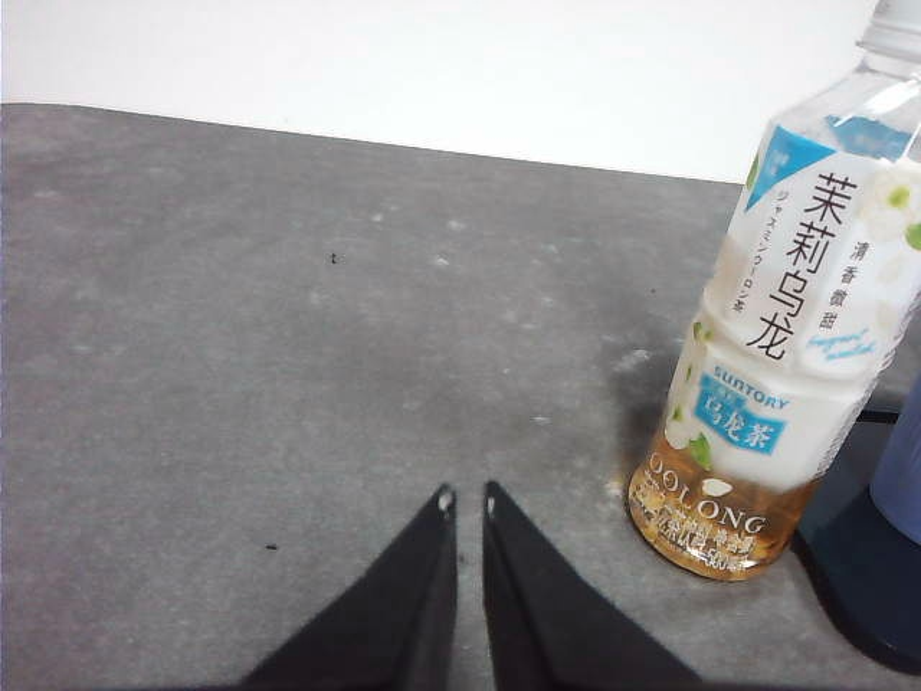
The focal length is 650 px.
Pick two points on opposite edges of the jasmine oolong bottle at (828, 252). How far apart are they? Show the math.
Physical size ≈ 18.6 cm
Opposite edges: (704, 576), (898, 71)
Size in pixels = √((898 - 704)² + (576 - 71)²) = 541 px
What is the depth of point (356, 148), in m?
0.666
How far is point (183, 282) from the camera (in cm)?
39.8
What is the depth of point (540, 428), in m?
0.333
